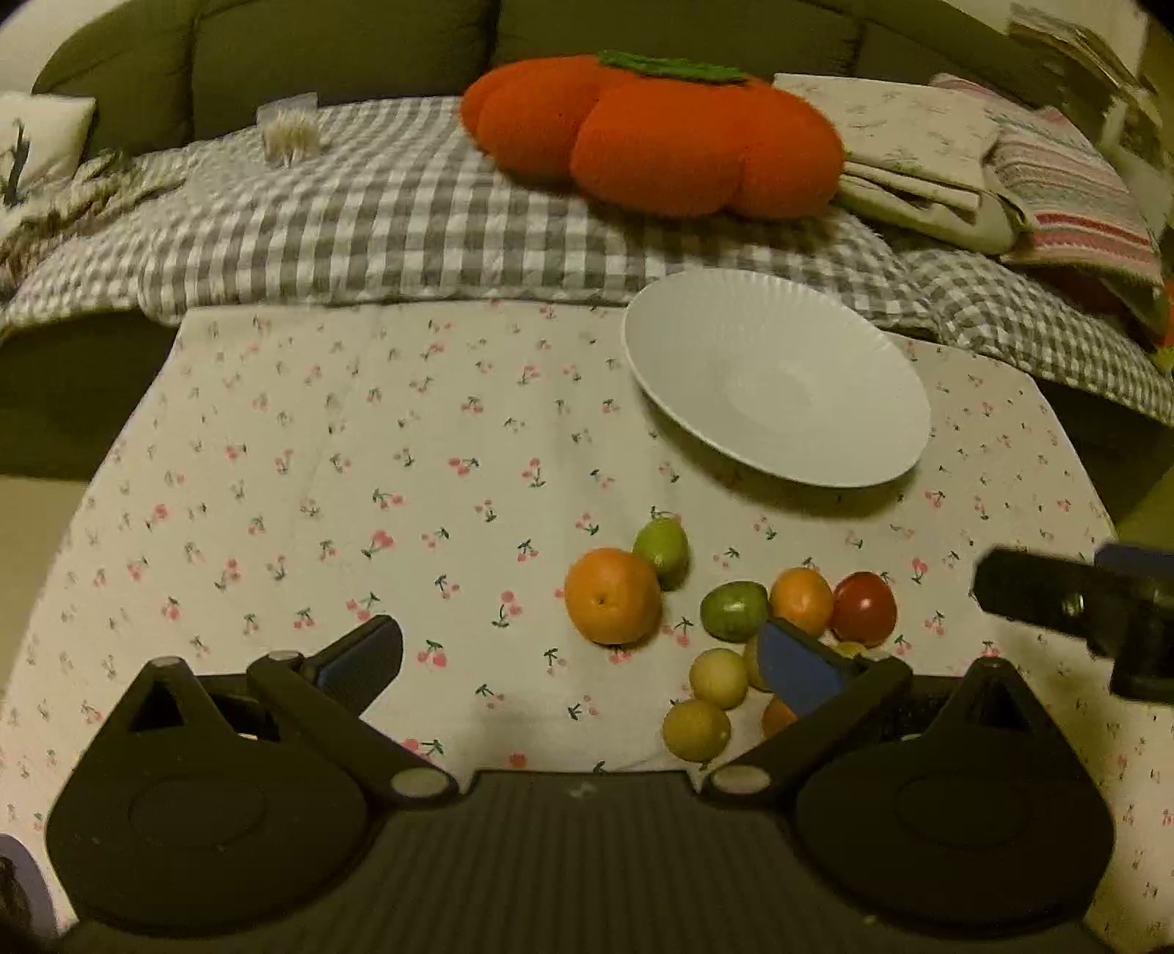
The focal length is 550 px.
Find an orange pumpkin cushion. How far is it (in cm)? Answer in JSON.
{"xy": [653, 136], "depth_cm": 33.0}
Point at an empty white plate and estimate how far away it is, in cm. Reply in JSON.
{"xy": [777, 375], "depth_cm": 36.8}
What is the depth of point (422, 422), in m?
0.322
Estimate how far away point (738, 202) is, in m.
0.378
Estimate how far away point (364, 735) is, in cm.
6.9
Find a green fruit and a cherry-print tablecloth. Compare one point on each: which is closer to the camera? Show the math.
Green fruit: pixel (660, 543), depth: about 25.6 cm
Cherry-print tablecloth: pixel (382, 454), depth: about 30.4 cm
Compare the depths: 25.6 < 30.4
Closer: green fruit
